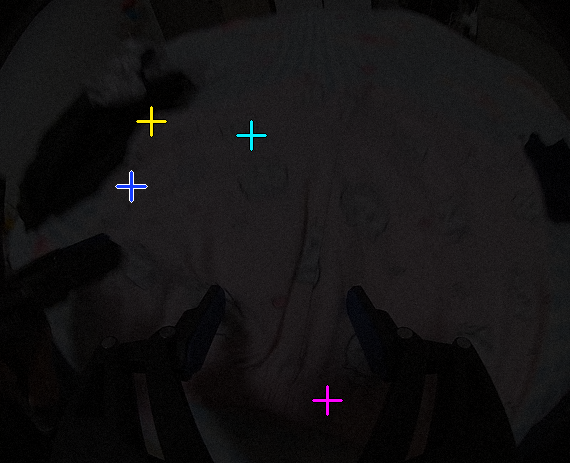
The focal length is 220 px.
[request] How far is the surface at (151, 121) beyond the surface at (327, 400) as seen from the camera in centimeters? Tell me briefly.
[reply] 17.2 centimeters, approximately.
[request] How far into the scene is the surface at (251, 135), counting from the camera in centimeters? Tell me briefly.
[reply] Somewhere near 20.9 centimeters.
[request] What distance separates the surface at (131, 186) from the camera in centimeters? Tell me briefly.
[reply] That's 20.8 centimeters.
